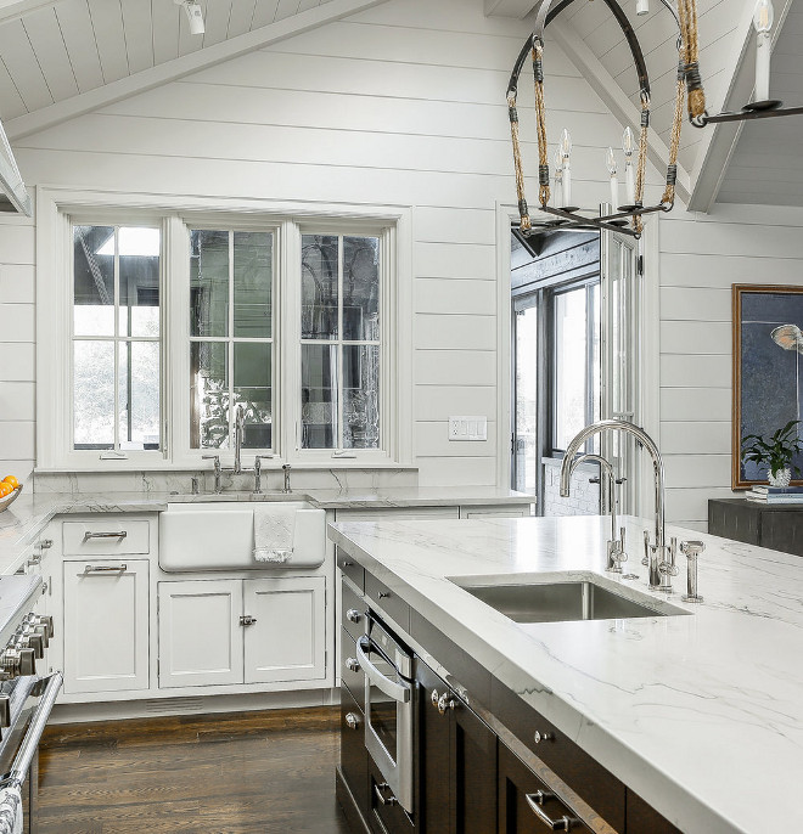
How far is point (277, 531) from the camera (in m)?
3.77
